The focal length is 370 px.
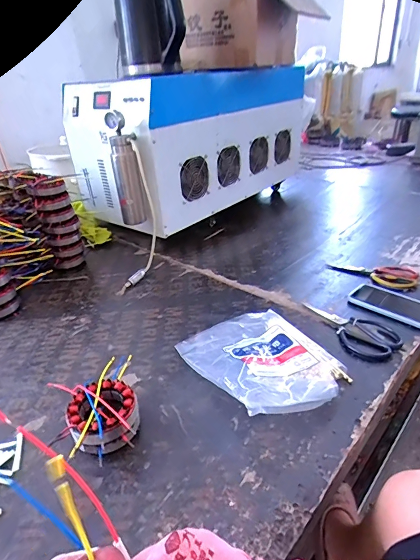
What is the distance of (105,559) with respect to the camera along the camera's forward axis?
9.49 inches

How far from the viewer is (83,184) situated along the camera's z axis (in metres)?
1.115

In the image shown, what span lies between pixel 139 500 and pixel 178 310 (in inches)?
15.23

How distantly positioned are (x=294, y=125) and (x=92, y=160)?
0.728m

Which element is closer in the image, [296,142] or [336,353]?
[336,353]

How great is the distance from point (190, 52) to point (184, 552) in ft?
3.723

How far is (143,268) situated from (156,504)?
55.7 cm

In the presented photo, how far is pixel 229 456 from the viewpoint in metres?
0.465

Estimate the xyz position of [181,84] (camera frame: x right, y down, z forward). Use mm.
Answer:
(-84, -570, 1070)

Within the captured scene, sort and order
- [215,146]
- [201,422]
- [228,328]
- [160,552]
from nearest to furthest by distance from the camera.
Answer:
[160,552]
[201,422]
[228,328]
[215,146]

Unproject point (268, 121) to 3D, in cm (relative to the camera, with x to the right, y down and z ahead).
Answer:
(18.2, -49.8, 115.2)

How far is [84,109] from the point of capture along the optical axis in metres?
0.987

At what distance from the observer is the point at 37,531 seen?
399mm

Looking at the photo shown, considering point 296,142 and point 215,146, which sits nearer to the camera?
point 215,146

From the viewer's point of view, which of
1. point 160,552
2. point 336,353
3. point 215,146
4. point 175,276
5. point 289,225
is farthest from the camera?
point 289,225

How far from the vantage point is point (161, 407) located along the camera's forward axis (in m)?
0.541

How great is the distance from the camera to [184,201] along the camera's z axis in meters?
1.005

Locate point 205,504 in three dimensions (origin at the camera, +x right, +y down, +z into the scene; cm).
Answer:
(-0.5, 25.4, 41.5)

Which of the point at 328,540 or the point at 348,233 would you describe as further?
the point at 348,233

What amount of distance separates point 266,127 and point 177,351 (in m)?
0.871

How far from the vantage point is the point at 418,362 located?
4.086 feet

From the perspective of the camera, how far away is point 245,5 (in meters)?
0.918

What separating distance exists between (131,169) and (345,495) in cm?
85.7
